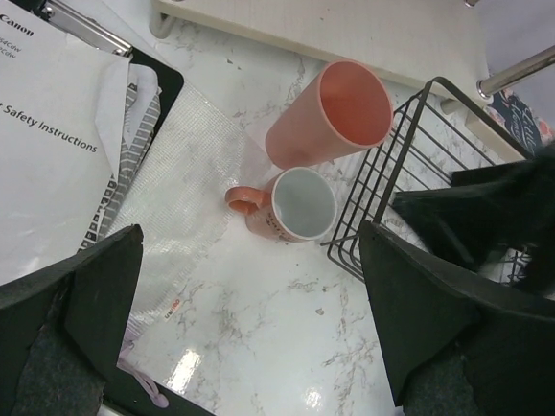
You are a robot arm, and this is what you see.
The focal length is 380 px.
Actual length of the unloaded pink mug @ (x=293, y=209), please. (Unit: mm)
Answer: 93 millimeters
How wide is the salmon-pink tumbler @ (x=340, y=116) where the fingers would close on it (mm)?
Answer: 75 millimeters
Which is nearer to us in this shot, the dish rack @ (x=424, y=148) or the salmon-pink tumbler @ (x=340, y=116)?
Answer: the salmon-pink tumbler
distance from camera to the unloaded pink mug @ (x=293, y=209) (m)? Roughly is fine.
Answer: 0.40 meters
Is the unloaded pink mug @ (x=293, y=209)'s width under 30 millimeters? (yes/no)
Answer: no
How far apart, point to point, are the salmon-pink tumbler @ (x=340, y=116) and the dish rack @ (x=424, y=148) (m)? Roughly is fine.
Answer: 0.22 meters
